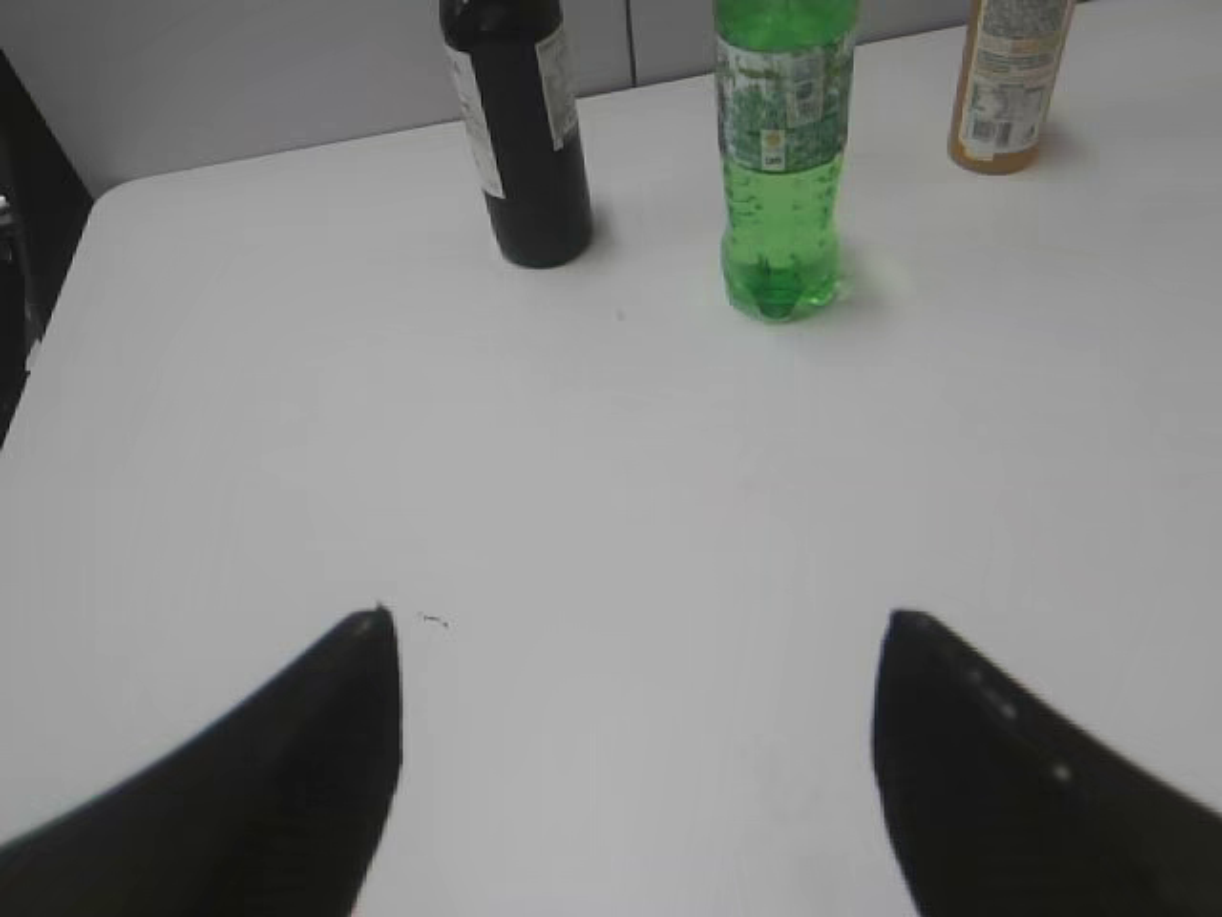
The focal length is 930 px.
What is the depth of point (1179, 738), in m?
0.329
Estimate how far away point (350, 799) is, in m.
0.100
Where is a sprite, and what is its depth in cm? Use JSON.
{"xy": [779, 170], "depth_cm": 42.3}
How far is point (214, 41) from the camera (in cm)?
60.0
